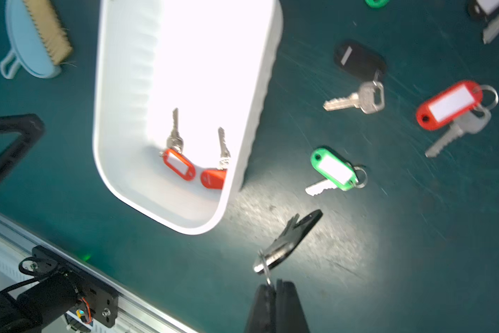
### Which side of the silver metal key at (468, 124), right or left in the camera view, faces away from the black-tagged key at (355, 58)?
right

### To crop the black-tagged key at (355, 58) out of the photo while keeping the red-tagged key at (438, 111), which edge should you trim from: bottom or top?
top

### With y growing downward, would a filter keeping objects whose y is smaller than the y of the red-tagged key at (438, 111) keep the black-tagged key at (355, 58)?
yes

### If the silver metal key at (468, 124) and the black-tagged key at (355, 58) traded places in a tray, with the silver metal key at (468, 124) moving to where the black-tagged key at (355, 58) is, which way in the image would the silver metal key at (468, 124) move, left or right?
left

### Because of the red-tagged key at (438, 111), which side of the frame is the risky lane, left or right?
right

